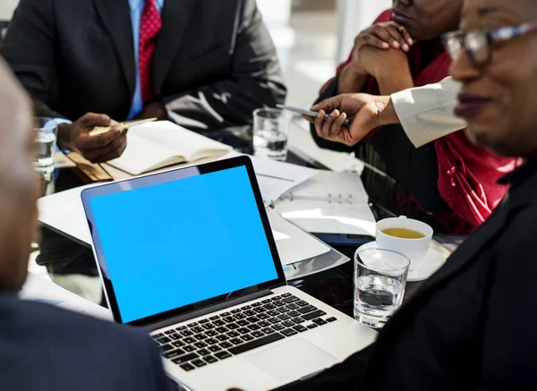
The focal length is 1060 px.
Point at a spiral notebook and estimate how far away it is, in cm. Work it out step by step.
Position in the image: (329, 205)
Endpoints: (277, 199), (370, 209)
Size in the image = sqrt((370 - 277)^2 + (209 - 199)^2) = 94 px
True size: about 17.4 cm
Distance = focal length * true size / size in the image = 1060 * 17.4 / 94 = 196.2 cm
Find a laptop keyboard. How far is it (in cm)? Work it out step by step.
Position in the image: (239, 331)
Endpoints: (162, 351), (336, 318)
Size in the image = sqrt((336 - 162)^2 + (351 - 318)^2) = 177 px
True size: about 25.9 cm
Distance = focal length * true size / size in the image = 1060 * 25.9 / 177 = 155.1 cm
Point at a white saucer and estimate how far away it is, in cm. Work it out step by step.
Position in the image: (421, 266)
Endpoints: (358, 249), (439, 267)
Size in the image = sqrt((439 - 358)^2 + (267 - 249)^2) = 83 px
True size: about 13.8 cm
Distance = focal length * true size / size in the image = 1060 * 13.8 / 83 = 176.2 cm
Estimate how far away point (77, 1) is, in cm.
245.3
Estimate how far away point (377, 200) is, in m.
2.026
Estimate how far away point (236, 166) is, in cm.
166.8
